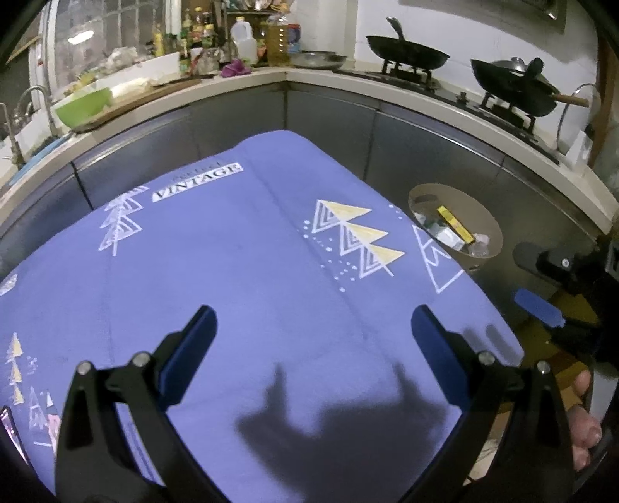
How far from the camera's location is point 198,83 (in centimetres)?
55.0

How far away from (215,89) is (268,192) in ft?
1.599

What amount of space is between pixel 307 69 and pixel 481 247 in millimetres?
821

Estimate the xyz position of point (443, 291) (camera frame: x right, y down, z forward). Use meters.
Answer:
(0.151, 0.053, 0.244)

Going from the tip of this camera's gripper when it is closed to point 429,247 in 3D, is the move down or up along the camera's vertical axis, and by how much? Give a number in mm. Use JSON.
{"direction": "up", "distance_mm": 32}

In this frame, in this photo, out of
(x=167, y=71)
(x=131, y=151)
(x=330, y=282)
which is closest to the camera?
(x=330, y=282)

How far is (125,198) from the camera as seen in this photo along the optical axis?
341 mm

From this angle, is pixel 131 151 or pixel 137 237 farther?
pixel 131 151

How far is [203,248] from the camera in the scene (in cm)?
27.1

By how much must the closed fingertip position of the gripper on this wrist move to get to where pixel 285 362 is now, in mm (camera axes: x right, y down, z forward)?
(-25, 70, 64)

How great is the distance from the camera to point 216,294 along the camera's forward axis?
0.233 meters

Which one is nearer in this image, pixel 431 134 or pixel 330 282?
pixel 330 282

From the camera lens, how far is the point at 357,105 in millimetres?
612

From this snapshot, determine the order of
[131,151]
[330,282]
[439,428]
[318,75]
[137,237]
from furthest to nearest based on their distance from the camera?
[318,75]
[131,151]
[137,237]
[330,282]
[439,428]

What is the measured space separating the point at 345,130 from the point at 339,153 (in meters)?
0.090

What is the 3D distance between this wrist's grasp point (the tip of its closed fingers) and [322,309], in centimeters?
10.4

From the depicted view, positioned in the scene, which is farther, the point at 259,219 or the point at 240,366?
the point at 259,219

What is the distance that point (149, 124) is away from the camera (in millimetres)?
468

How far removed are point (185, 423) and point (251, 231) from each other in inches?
9.13

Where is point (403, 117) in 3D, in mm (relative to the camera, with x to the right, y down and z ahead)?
(242, -346, 543)

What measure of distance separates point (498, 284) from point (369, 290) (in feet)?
1.973

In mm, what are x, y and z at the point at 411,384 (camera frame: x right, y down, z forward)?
(91, 129, 182)

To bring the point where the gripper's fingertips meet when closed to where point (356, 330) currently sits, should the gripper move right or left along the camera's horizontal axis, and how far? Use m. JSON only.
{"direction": "right", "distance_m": 0.042}

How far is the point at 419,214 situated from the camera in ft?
1.565

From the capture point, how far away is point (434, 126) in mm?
495

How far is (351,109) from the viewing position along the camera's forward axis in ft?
2.082

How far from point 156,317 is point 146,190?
26.9cm
